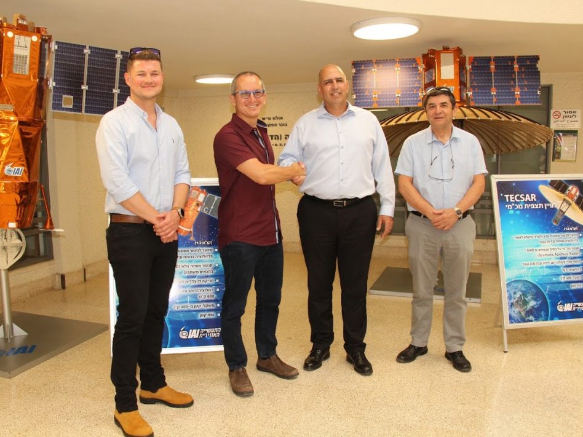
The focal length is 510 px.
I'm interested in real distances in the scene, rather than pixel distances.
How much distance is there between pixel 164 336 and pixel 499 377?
1.99 metres

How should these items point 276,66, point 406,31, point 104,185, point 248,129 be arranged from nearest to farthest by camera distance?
point 104,185, point 248,129, point 406,31, point 276,66

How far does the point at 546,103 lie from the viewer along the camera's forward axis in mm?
6245

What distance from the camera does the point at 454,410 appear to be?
258 centimetres

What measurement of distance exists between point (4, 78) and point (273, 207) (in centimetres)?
179

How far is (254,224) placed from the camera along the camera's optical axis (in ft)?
8.53

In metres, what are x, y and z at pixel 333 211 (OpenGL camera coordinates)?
(0.23, 0.04, -2.80)

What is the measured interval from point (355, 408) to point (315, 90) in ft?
16.2

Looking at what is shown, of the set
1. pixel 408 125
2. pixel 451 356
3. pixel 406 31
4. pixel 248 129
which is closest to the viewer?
pixel 248 129

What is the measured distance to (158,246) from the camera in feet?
7.56

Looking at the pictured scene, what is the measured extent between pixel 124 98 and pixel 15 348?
73.5 inches

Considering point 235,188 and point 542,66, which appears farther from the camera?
point 542,66

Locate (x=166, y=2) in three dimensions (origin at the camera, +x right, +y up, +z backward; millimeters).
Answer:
(-799, 1379, -3240)

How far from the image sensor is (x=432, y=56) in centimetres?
430

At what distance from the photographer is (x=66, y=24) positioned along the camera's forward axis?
373 cm

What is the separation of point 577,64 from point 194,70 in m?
4.18

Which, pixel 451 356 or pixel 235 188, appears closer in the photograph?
pixel 235 188

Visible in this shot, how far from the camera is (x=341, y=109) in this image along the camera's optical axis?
9.34ft

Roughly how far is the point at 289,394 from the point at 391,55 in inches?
141

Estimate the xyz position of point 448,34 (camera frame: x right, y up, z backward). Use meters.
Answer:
(1.28, 1.50, -4.17)

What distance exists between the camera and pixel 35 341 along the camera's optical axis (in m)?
3.54

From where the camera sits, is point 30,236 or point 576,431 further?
point 30,236

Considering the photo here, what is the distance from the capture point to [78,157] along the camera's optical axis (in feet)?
17.6
